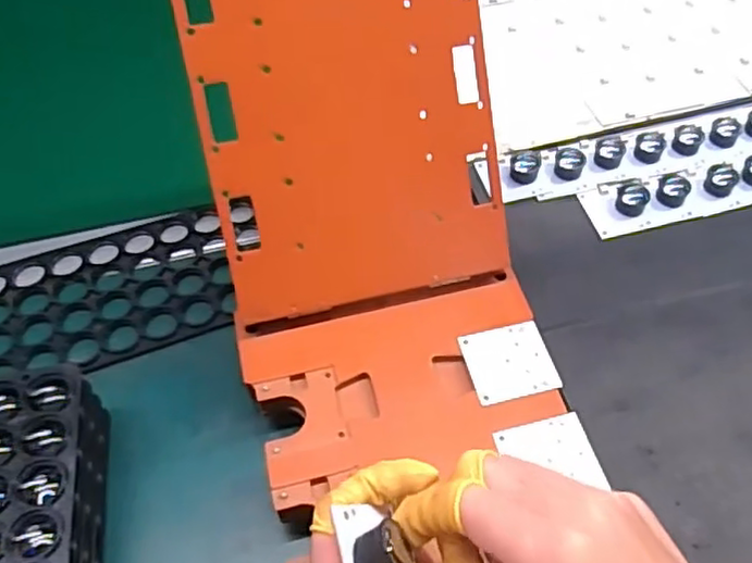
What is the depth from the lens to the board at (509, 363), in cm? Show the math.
Edges: (468, 373), (549, 353)
Physical size across the view ≈ 4.7 cm
Size in pixels = √((549 − 468)² + (373 − 353)²) = 83 px
Focal length ≈ 710 px
Distance = focal length × physical size / size in pixels = 710 × 4.7 / 83 = 40.2 cm
